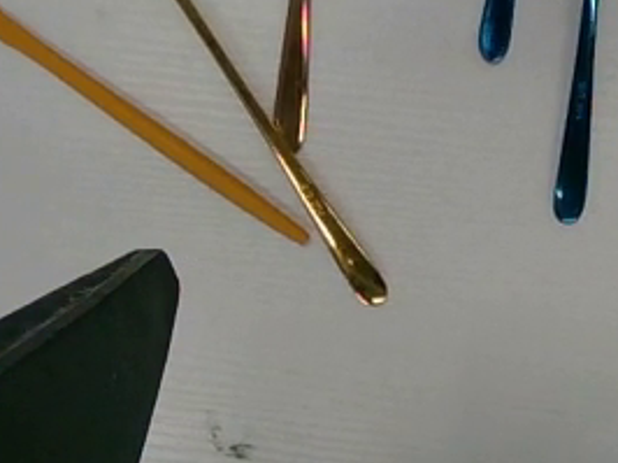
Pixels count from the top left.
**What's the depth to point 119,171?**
Approximately 33.2 centimetres

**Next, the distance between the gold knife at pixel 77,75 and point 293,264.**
Approximately 10.0 centimetres

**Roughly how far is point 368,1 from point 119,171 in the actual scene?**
Approximately 10.6 centimetres

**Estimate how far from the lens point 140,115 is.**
Approximately 32.7 centimetres

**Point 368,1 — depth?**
Approximately 31.7 centimetres

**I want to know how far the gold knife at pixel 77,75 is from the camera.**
Approximately 32.7 centimetres

